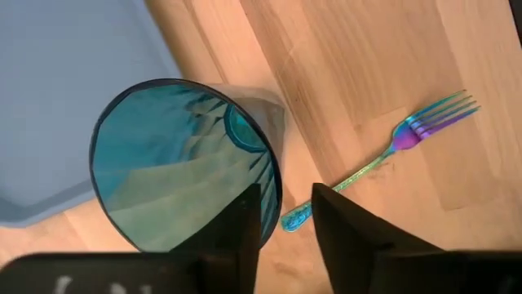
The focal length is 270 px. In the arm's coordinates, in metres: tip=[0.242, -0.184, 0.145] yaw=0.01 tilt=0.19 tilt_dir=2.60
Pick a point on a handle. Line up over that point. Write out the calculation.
Handle: pixel (296, 216)
Spot straight below the gripper: (299, 130)
Error right in the image: about -0.002 m
Error up in the image: about -0.093 m
Image right, in the arm's axes = (cos(yaw), sin(yaw)) = (cos(0.01), sin(0.01)) = (1.000, 0.010)
Image up, in the arm's axes = (-sin(yaw), cos(yaw)) = (-0.010, 1.000)
Move = error right * image right + error up * image up = -0.002 * (1.000, 0.010) + (-0.093) * (-0.010, 1.000) = (-0.001, -0.093) m
Goal = tip + move = (0.242, -0.184) + (-0.001, -0.093) = (0.241, -0.277) m
Length of the move = sqrt((-0.001)^2 + (-0.093)^2) = 0.093 m
Lined up already (within 0.02 m)? 0.093 >= 0.02, so no
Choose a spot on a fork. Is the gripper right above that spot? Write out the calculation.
Fork: pixel (453, 107)
Spot straight below the gripper: (299, 130)
Error right in the image: about 0.130 m
Error up in the image: about 0.024 m
Image right, in the arm's axes = (cos(yaw), sin(yaw)) = (cos(0.01), sin(0.01)) = (1.000, 0.010)
Image up, in the arm's axes = (-sin(yaw), cos(yaw)) = (-0.010, 1.000)
Move = error right * image right + error up * image up = 0.130 * (1.000, 0.010) + 0.024 * (-0.010, 1.000) = (0.130, 0.025) m
Goal = tip + move = (0.242, -0.184) + (0.130, 0.025) = (0.372, -0.159) m
Length of the move = sqrt(0.130^2 + 0.025^2) = 0.132 m
Lined up (within 0.02 m)? 0.132 >= 0.02, so no
